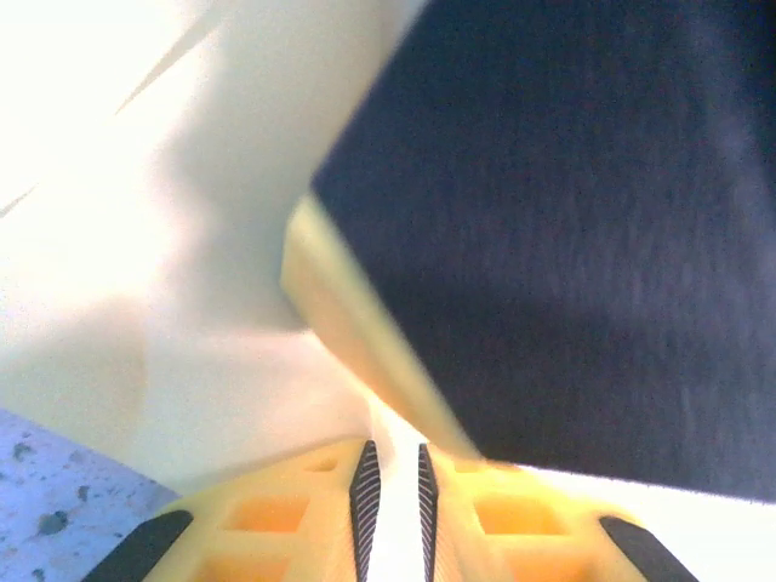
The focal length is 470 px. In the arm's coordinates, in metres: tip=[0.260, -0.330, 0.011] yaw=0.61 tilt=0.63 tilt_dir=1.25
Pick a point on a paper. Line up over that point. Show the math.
Paper: at (183, 244)
Spot straight below the gripper: (387, 457)
Gap right in the picture ≈ -0.036 m
Gap up in the picture ≈ 0.044 m
Picture right, in the arm's axes = (cos(yaw), sin(yaw)) = (cos(0.61), sin(0.61)) = (0.820, 0.573)
Picture up, in the arm's axes = (-sin(yaw), cos(yaw)) = (-0.573, 0.820)
Move = gap right · picture right + gap up · picture up = -0.036 · (0.820, 0.573) + 0.044 · (-0.573, 0.820) = (-0.055, 0.015) m
Goal = tip + move = (0.260, -0.330) + (-0.055, 0.015) = (0.205, -0.315) m
Length of the move = √((-0.055)² + 0.015²) = 0.057 m
Lined up to begin with (within 0.02 m)? 0.057 ≥ 0.02, so no
